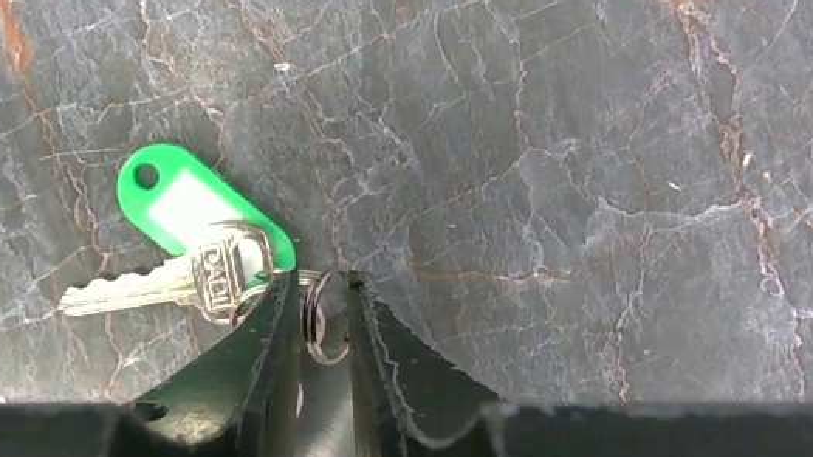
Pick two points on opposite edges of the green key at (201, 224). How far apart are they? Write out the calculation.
True size ~ 2.0 cm
Edges: (177, 254), (231, 188)
Size in pixels = sqrt((231 - 177)**2 + (254 - 188)**2) = 85 px
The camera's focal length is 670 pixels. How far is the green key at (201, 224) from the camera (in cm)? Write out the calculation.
Depth = focal length * true size / size in pixels = 670 * 2.0 / 85 = 15.8 cm
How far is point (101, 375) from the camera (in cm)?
16.2
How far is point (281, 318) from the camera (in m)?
0.117
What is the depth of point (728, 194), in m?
0.175
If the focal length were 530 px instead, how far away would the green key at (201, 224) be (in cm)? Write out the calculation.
Depth = focal length * true size / size in pixels = 530 * 2.0 / 85 = 12.5 cm
